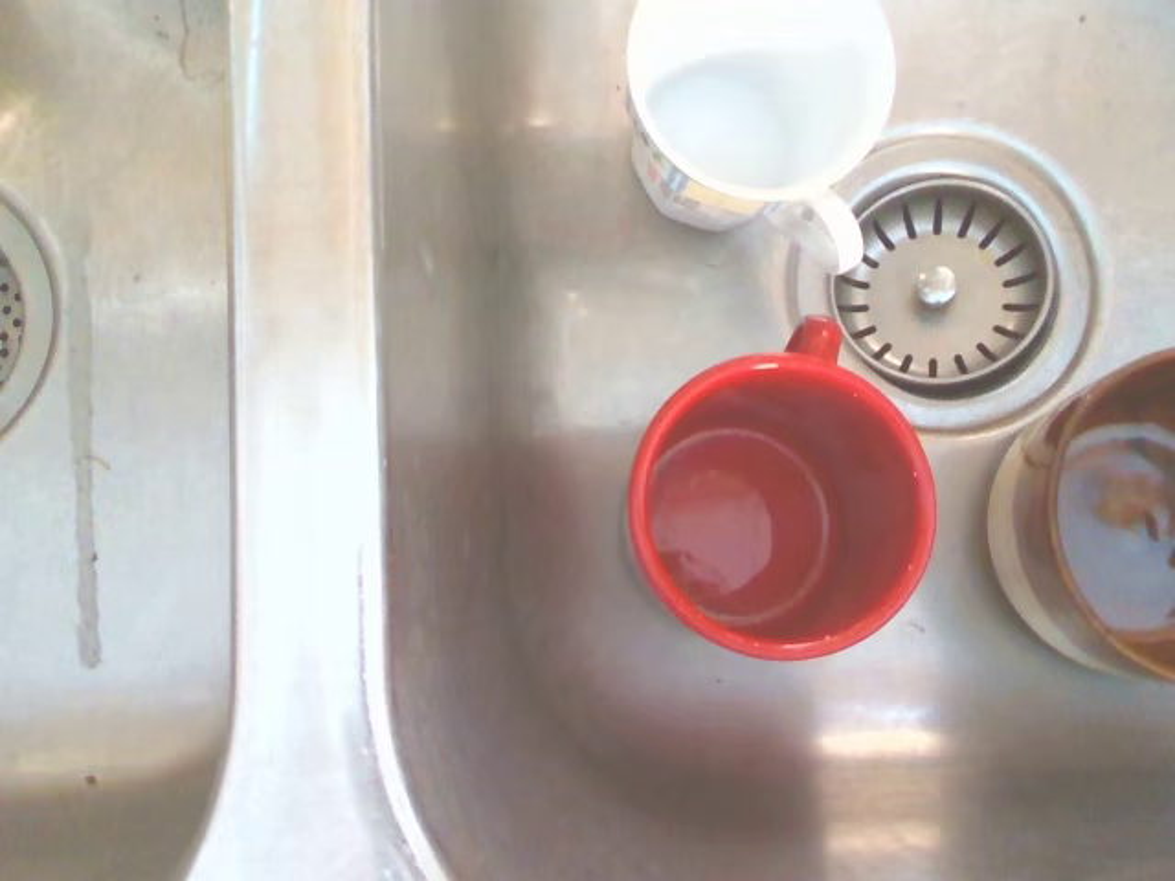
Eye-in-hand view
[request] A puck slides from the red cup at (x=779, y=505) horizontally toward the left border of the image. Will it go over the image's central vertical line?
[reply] yes
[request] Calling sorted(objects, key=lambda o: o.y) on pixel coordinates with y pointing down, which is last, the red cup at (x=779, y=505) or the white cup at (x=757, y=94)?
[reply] the red cup
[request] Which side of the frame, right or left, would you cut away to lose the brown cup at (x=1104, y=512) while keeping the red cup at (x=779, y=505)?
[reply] right
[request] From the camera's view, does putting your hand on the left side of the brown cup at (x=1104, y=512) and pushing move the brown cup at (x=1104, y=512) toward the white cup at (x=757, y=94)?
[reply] no
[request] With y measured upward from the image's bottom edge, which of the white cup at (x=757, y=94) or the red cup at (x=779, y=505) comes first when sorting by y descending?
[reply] the white cup
